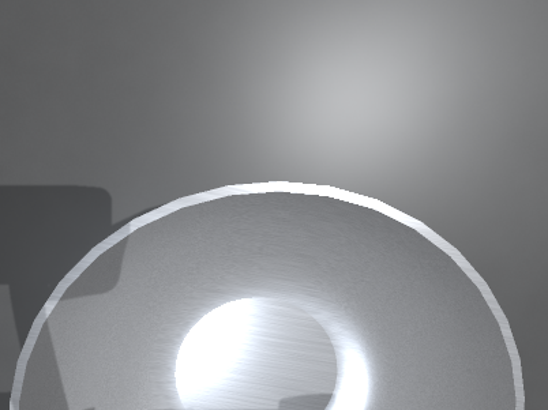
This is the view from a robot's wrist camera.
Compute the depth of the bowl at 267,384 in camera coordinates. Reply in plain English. That's 0.173 m.
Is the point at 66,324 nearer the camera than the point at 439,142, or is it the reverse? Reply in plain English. Should be the point at 66,324.
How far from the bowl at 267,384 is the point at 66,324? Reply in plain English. My estimate is 0.094 m.
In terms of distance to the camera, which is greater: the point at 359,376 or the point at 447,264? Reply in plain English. the point at 359,376
